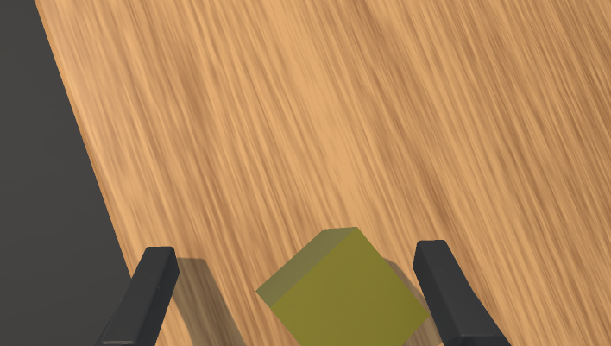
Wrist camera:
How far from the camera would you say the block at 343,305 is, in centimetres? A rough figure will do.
Around 10 centimetres.
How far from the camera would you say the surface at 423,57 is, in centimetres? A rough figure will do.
Around 16 centimetres.
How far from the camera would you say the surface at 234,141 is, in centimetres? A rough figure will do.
Around 13 centimetres.
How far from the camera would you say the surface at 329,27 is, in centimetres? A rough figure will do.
Around 15 centimetres.
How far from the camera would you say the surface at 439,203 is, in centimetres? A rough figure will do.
Around 15 centimetres.
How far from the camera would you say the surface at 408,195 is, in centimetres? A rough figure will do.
Around 15 centimetres.
